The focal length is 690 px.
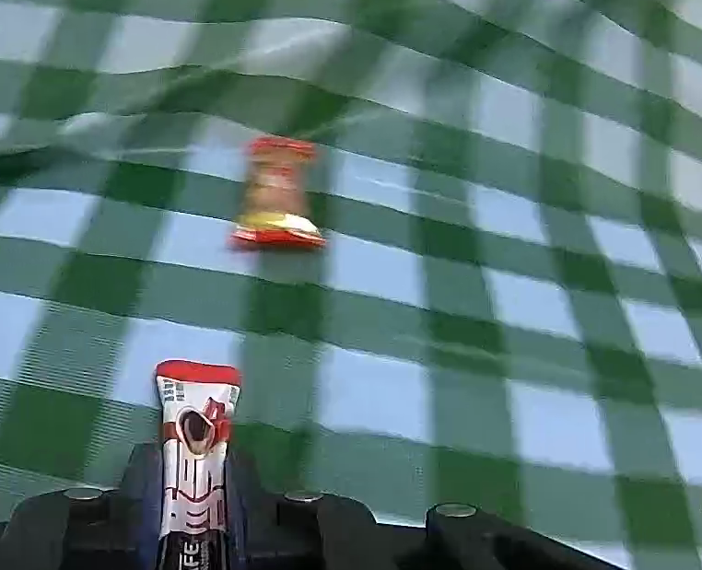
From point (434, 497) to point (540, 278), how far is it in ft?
0.38

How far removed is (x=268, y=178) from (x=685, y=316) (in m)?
0.18

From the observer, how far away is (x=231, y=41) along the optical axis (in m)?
0.27

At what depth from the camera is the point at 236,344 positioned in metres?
0.20

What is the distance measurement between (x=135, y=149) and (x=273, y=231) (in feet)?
0.25

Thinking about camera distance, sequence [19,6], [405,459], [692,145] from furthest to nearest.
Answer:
[692,145], [19,6], [405,459]

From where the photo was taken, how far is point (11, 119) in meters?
0.24

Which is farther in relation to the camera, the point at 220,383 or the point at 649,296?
the point at 649,296

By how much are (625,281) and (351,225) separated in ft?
0.39

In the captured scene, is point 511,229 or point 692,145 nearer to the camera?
point 511,229

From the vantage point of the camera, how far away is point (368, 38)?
0.29 m

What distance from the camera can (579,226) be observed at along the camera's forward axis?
0.29m

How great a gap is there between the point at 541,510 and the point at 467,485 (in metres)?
0.02

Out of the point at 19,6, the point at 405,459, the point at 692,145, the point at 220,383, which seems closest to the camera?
the point at 220,383

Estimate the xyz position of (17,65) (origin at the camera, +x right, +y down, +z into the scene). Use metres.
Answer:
(-0.134, -0.093, 0.250)

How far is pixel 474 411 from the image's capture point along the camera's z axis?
0.20 metres

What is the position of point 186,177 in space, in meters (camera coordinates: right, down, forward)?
(-0.061, -0.041, 0.253)

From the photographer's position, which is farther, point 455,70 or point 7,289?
point 455,70

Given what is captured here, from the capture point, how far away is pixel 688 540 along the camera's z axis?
0.573ft

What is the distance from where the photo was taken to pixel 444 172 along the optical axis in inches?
11.83

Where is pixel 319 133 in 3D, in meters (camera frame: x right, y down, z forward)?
(-0.012, -0.065, 0.289)

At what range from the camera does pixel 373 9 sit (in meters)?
0.29

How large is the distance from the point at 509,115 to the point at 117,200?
0.606 ft
